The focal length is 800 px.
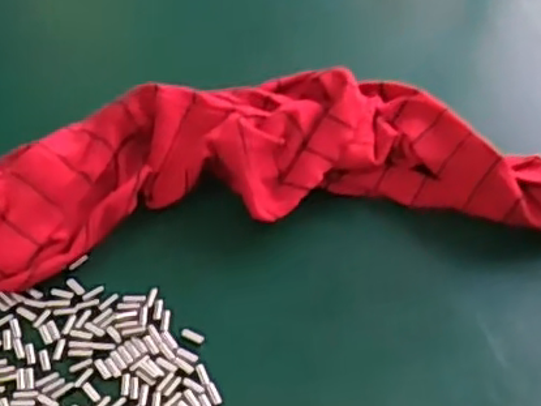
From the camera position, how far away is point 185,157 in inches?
19.84

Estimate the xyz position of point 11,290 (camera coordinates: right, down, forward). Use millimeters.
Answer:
(-152, 51, 462)

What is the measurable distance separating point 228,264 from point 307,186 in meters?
0.07

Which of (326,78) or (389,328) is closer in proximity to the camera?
(389,328)

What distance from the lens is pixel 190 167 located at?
0.50 meters

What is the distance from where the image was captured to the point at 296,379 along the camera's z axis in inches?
17.53

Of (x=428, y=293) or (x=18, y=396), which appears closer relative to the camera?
(x=18, y=396)

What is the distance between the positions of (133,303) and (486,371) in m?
0.21

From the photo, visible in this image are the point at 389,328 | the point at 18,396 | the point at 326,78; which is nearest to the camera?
the point at 18,396

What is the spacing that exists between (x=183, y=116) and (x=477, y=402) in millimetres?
246

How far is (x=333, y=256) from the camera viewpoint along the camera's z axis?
50.2 cm

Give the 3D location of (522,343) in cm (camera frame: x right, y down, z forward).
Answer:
(14.5, 8.2, 46.4)

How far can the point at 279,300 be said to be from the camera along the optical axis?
47.9 cm

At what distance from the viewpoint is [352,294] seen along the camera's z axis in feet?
1.60

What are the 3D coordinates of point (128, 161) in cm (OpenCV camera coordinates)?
(-9.0, -2.6, 50.5)

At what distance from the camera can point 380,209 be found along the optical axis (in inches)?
20.76

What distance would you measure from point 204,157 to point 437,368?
0.19 meters

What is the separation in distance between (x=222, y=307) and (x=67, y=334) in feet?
0.30

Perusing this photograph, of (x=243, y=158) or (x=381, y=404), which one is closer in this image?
(x=381, y=404)

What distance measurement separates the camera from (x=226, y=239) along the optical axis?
499mm

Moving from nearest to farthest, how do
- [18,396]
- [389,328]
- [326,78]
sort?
[18,396] < [389,328] < [326,78]

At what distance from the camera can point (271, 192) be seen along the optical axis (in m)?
0.50

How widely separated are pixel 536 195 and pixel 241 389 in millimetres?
216
